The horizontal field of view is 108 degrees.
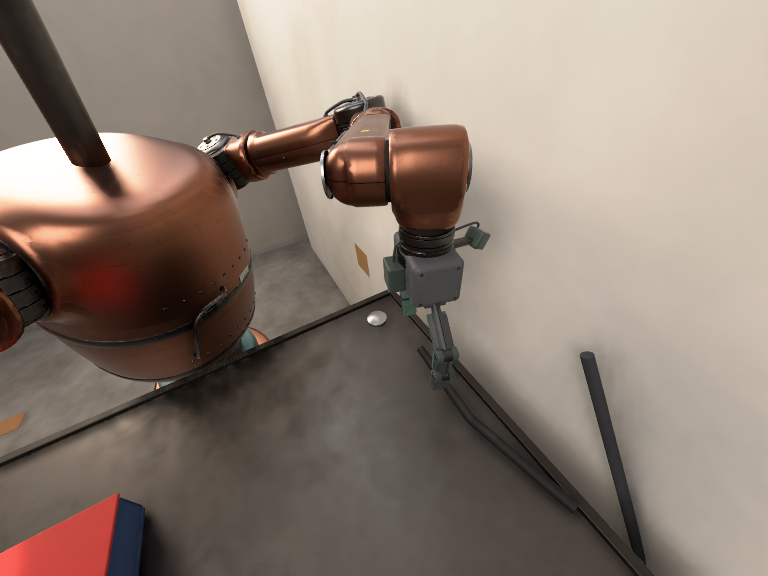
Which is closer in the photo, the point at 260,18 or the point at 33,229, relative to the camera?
the point at 33,229

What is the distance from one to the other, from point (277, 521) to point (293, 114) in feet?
4.83

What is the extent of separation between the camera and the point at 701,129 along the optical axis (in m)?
0.22

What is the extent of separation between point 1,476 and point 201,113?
195.7 centimetres

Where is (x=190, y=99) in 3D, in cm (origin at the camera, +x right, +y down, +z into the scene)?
(-116.1, -113.1, 167.3)

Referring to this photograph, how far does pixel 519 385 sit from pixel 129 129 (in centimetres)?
233.1

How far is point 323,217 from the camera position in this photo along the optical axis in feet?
5.10

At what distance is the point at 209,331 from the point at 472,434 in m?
0.58

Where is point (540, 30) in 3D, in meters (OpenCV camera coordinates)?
(0.165, -0.272, 0.294)

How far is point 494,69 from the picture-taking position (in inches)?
13.98

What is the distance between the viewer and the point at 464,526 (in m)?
0.36

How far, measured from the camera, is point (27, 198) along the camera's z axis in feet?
1.28

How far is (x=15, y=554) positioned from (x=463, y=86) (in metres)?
0.82

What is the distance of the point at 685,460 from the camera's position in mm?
330

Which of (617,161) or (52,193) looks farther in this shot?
(52,193)

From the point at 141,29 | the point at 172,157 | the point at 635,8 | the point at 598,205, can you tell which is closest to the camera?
the point at 635,8

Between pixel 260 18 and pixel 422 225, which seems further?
pixel 260 18

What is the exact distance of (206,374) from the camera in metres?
0.56

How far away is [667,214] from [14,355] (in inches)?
119.13

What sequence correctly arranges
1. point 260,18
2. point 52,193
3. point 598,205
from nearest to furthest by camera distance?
point 598,205
point 52,193
point 260,18

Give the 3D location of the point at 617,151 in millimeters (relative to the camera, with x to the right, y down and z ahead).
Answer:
(231, -135, 275)

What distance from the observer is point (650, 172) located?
0.26m

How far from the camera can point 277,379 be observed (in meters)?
0.54
